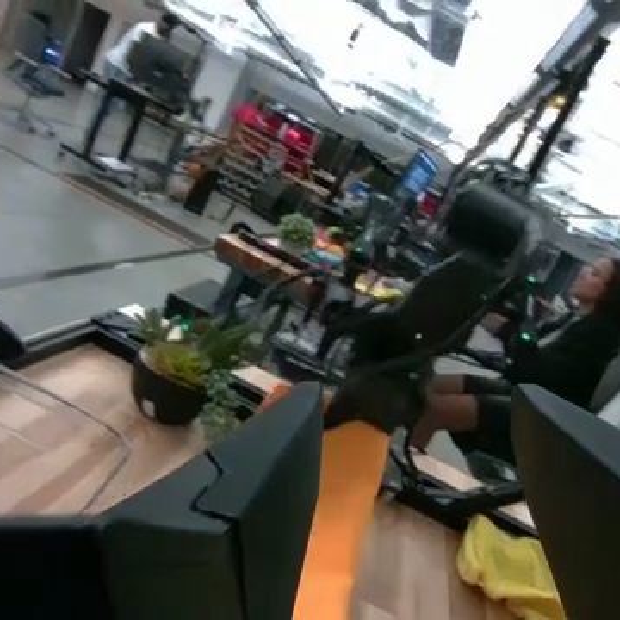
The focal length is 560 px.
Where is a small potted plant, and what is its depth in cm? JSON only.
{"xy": [192, 352], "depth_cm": 61.1}
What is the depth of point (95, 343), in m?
0.690
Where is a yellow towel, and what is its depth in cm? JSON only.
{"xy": [502, 560], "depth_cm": 62.8}
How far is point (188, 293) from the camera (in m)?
2.231
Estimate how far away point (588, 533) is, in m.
0.077
